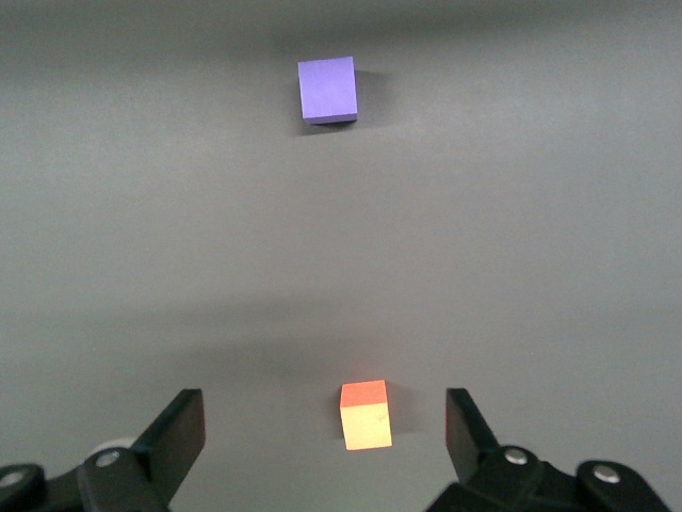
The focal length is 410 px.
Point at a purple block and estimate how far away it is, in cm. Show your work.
Position in the image: (325, 80)
Edges: (325, 60), (330, 121)
Size in the image = √((330 − 325)² + (121 − 60)²) = 61 px
Actual size ≈ 6.4 cm
Distance from the camera = focal length × actual size / size in the image = 410 × 6.4 / 61 = 43.0 cm
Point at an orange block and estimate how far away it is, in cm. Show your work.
Position in the image: (366, 421)
Edges: (361, 382), (368, 448)
Size in the image = √((368 − 361)² + (448 − 382)²) = 66 px
Actual size ≈ 8.6 cm
Distance from the camera = focal length × actual size / size in the image = 410 × 8.6 / 66 = 53.4 cm
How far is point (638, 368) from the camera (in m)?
0.558
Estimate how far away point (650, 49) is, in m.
0.480
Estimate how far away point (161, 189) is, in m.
0.535
